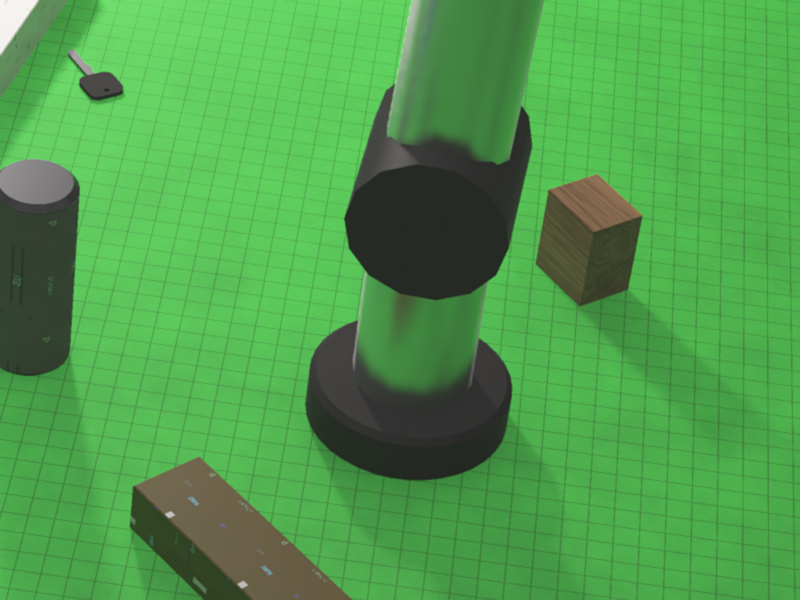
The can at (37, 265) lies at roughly 6.4 feet from the camera.
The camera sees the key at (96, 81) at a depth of 7.4 feet.
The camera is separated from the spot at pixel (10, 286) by 6.4 feet.
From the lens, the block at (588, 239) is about 6.9 feet away.
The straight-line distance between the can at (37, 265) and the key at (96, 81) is 1.1 feet.
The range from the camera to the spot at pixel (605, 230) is 6.9 feet.
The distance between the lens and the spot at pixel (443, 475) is 6.5 feet.
